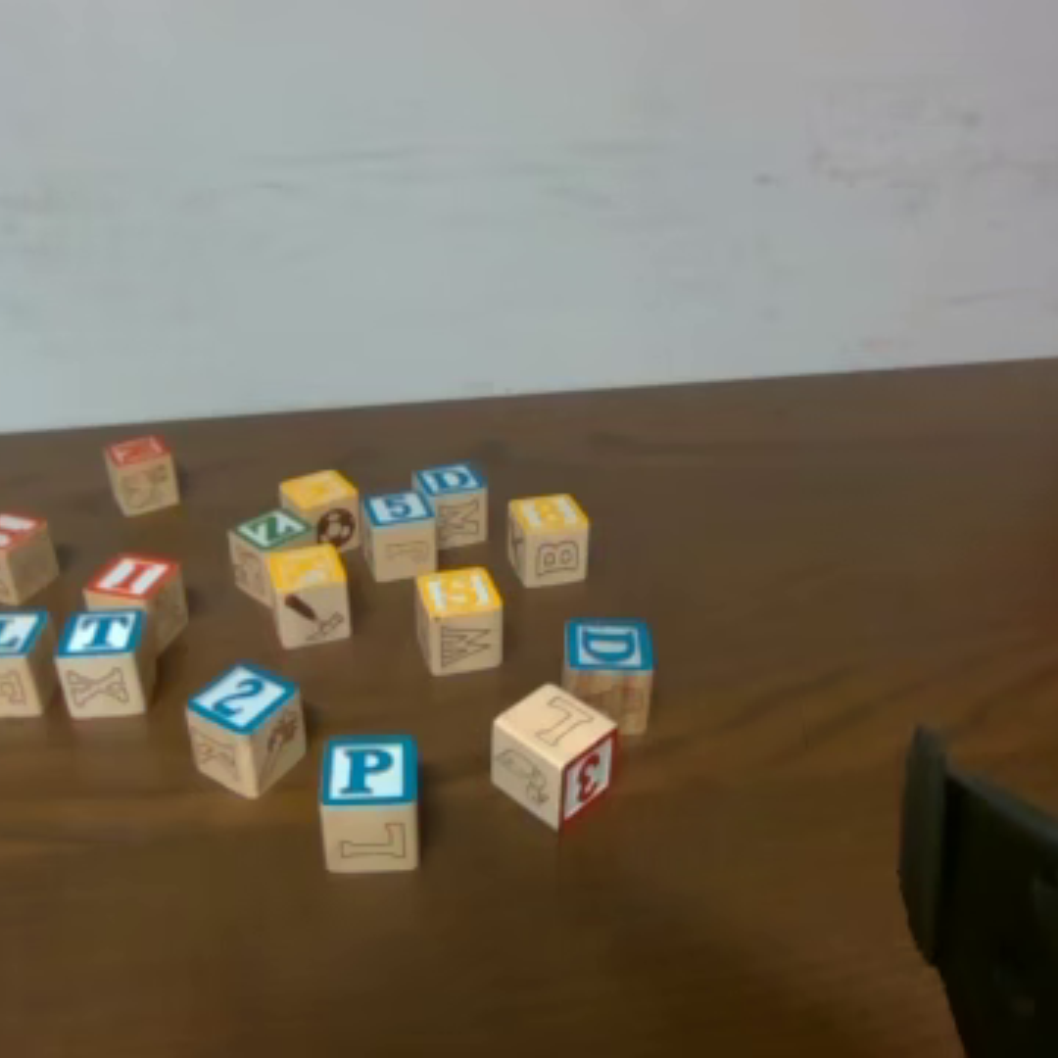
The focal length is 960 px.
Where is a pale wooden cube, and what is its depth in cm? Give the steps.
Location: (556, 736)
Opposite edges: (503, 715), (604, 791)
Size in the image = √((604 − 503)² + (791 − 715)²) = 126 px
Physical size ≈ 4.2 cm
Depth = focal length × physical size / size in the image = 960 × 4.2 / 126 = 32.0 cm
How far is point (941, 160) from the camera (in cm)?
59.0
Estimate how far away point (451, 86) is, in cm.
53.9
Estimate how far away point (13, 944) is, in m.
0.285
